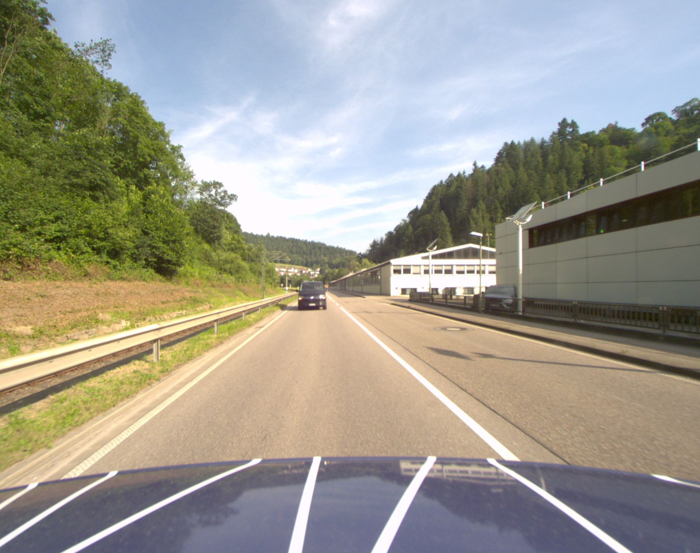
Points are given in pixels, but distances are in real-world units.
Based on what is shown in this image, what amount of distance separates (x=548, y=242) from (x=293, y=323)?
64.7 ft

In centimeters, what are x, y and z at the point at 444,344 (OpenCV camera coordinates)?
(248, 185, 934)

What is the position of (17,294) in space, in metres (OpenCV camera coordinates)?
(-14.15, 0.77, 13.03)

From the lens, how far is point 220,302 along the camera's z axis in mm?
34178

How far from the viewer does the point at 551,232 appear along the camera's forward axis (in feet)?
82.1

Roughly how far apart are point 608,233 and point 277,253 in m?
43.4

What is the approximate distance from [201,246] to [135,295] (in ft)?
175

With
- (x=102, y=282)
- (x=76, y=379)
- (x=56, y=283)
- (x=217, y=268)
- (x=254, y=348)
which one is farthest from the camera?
(x=217, y=268)

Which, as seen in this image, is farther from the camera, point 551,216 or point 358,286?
point 358,286

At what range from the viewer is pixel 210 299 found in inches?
1325

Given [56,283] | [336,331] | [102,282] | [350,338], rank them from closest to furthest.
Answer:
[350,338] → [336,331] → [56,283] → [102,282]

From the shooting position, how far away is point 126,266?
903 inches

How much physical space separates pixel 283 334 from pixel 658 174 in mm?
18354

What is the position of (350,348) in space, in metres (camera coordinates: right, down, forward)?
(-0.04, 1.90, 8.83)

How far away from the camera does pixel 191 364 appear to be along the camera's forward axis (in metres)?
6.83

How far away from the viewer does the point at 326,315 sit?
63.1ft

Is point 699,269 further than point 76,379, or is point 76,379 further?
point 699,269

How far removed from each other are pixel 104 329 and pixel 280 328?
8315 millimetres

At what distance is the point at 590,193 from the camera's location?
21.0 m

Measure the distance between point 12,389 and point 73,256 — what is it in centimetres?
2036

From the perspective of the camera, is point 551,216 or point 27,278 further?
point 551,216

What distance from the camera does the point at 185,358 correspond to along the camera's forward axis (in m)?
7.31

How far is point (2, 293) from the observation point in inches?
494
